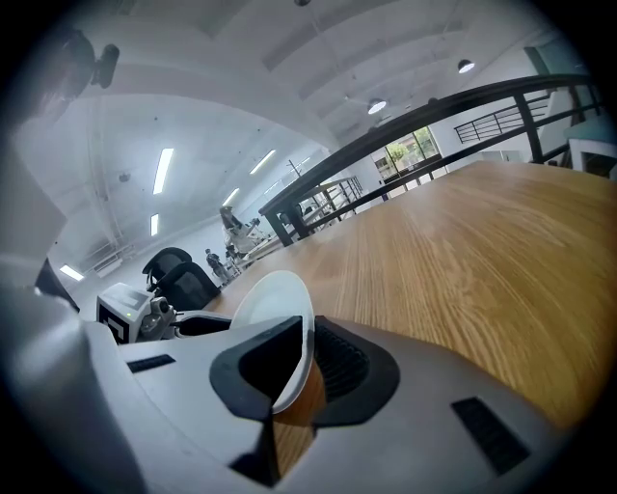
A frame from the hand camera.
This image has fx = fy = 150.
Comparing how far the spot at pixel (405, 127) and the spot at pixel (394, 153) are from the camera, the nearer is the spot at pixel (405, 127).
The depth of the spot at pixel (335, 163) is 596 mm.
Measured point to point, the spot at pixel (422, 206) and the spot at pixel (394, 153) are 8801 mm apart.
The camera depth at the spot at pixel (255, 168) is 4720 mm.
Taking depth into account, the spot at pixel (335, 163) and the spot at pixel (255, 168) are 5157 mm apart.
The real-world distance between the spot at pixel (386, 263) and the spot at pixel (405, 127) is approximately 623 mm.
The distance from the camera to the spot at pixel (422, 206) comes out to 284 mm.
